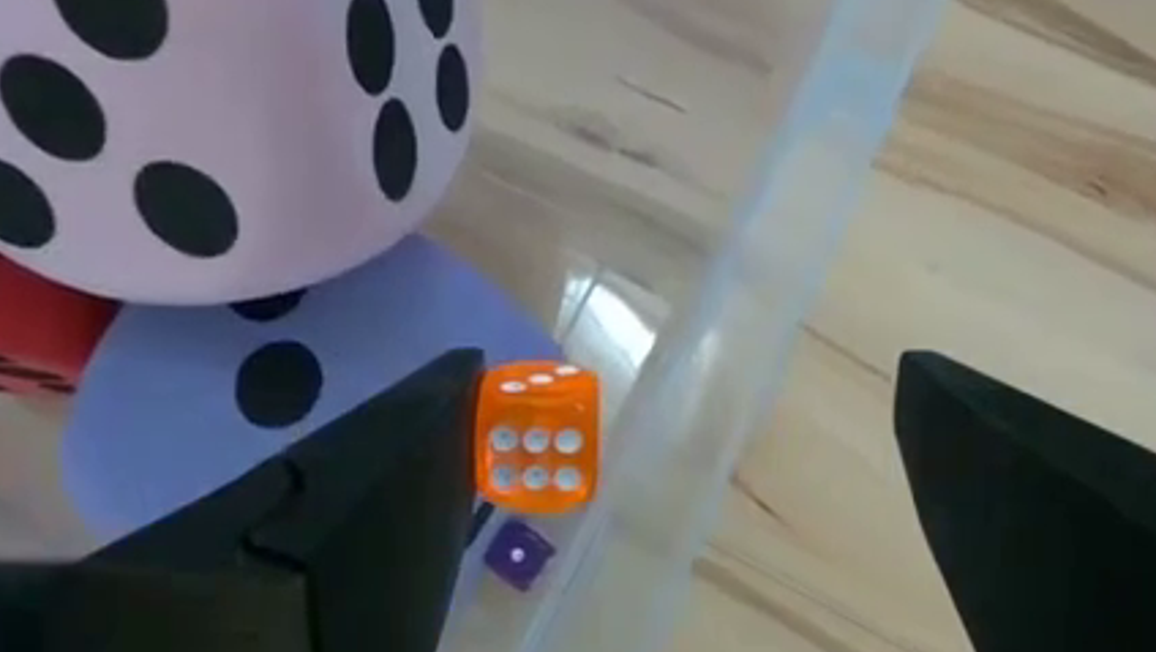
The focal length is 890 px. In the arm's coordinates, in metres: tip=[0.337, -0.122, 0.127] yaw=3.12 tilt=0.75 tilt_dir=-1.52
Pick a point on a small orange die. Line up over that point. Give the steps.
Small orange die: pixel (538, 429)
Spot straight below the gripper: (682, 495)
Offset right in the image ≈ -0.017 m
Offset up in the image ≈ -0.007 m, after correcting for the viewing angle (in raw pixels, the point is above the landing spot)
Image right, in the arm's axes = (cos(yaw), sin(yaw)) = (cos(3.12), sin(3.12)) = (-1.000, 0.022)
Image up, in the arm's axes = (-sin(yaw), cos(yaw)) = (-0.022, -1.000)
Move = offset right × image right + offset up × image up = -0.017 × (-1.000, 0.022) + (-0.007) × (-0.022, -1.000) = (0.017, 0.007) m
New position = tip + move = (0.337, -0.122) + (0.017, 0.007) = (0.354, -0.115) m
Distance to move = √(0.017² + 0.007²) = 0.018 m
Lined up to begin with (within 0.02 m)? 0.018 < 0.02, so yes
